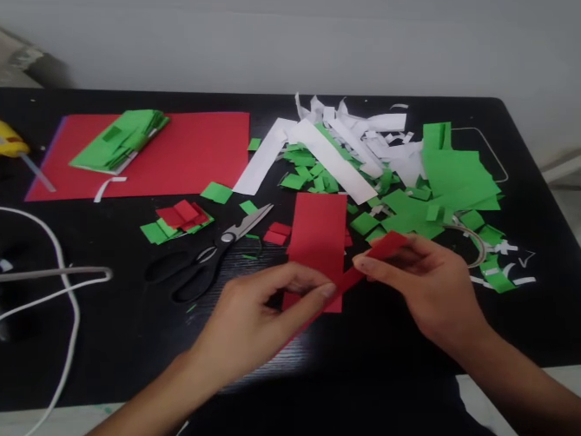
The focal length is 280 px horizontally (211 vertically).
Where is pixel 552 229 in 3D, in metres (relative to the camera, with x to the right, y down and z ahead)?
(0.399, 0.027, 0.367)

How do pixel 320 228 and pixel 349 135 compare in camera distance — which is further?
pixel 349 135

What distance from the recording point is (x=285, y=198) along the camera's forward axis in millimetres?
425

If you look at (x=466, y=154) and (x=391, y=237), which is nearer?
(x=391, y=237)

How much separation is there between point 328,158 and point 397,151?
12.2 centimetres

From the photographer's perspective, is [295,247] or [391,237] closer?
[391,237]

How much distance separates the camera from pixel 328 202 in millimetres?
393

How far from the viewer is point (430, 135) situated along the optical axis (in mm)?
403

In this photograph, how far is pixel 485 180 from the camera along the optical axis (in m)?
0.389

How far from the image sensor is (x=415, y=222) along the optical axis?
0.380 metres

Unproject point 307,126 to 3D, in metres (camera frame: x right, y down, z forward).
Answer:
(0.028, -0.197, 0.433)

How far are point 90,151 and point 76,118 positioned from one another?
0.129m

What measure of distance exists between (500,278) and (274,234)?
1.059 ft

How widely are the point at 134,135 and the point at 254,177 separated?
20.5cm

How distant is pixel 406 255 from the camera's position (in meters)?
0.263

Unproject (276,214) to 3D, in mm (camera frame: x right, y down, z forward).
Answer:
(-18, -7, 413)

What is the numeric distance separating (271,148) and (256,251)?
0.219 metres

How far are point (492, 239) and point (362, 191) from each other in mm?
213

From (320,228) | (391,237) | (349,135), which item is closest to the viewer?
(391,237)

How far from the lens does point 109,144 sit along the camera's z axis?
0.455 m

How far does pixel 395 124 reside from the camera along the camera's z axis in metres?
0.450

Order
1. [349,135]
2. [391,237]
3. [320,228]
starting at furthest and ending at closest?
[349,135]
[320,228]
[391,237]

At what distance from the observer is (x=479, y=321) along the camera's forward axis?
22.0cm
